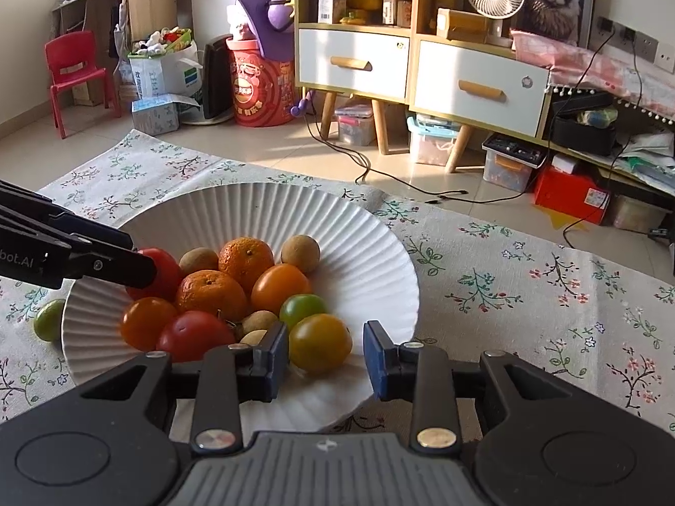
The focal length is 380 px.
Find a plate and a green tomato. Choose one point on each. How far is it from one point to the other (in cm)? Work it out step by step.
Plate: at (366, 278), depth ≈ 22.4 cm
Green tomato: at (301, 305), depth ≈ 19.3 cm
Gap across the image ≈ 3.8 cm
Depth gap = 22.4 − 19.3 = 3.1 cm
Straight-line distance = √(gap across the image² + depth gap²) = √(3.8² + 3.1²) = 4.9 cm
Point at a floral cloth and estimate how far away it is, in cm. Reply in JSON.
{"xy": [617, 333], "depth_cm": 20.6}
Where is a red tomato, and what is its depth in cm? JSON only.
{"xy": [190, 335], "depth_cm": 16.2}
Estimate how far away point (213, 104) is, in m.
1.333
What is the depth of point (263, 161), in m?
1.130
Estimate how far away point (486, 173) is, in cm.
104.2
